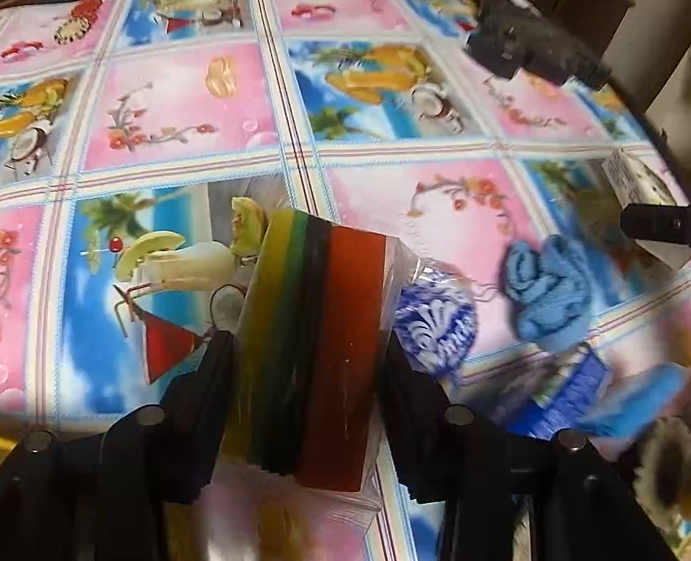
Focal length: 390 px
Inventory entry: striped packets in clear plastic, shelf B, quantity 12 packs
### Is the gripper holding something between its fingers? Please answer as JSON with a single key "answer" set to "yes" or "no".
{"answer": "yes"}

### How far away does the table @ (182, 121) sit from the point where this was shot (cm)? Number only.
21.8

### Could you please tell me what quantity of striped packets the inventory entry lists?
The inventory entry lists 12 packs.

### Which one is closer to the lens, the rolled towel @ (546, 294) or the point @ (435, 326), in this image?
point @ (435, 326)

### Can you tell how far point (282, 233) is from the camera (cm)? Number only.
11.9

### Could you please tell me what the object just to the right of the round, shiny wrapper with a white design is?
It is a bunched-up blue cloth.

### Quick one: depth of point (575, 150) (cm)? Number only.
27.6

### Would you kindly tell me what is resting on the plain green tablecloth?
The tablecloth is patterned, not plain green.

